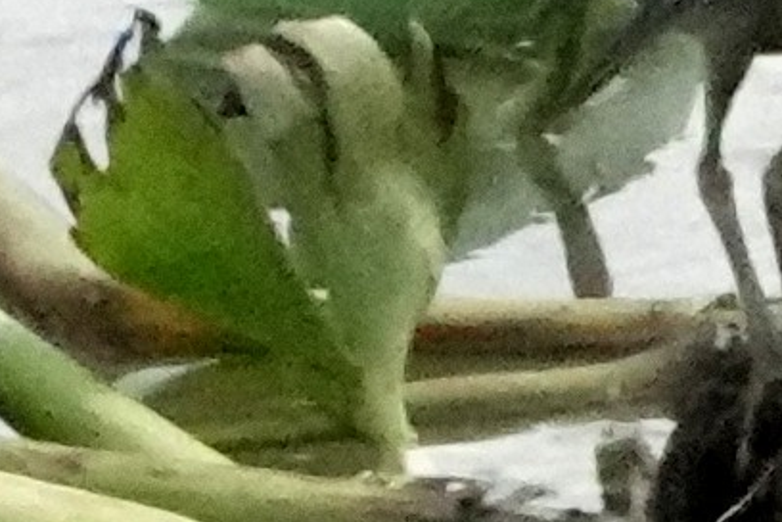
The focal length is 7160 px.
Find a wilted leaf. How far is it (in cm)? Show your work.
Position in the image: (355, 192)
Opposite edges: (328, 20), (399, 451)
Size in the image = sqrt((399 - 328)**2 + (451 - 20)**2) = 437 px
Physical size ~ 18.5 cm
Depth = focal length * physical size / size in the image = 7160 * 18.5 / 437 = 303.1 cm
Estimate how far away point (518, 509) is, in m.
2.97
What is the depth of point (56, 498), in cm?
282.7
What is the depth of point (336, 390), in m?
3.07
